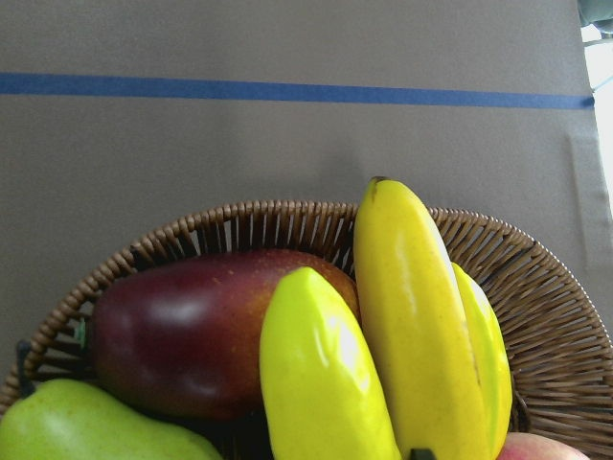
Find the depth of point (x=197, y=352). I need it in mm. Estimated at 154 millimetres.
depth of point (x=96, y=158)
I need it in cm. I'd say 21.1 centimetres.
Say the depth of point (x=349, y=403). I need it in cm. I'd say 13.1 centimetres.
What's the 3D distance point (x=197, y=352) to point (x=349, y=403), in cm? Best guess: 5.6 centimetres.
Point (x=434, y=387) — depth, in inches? The camera is 5.9 inches from point (x=434, y=387).
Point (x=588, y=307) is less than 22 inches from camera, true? yes
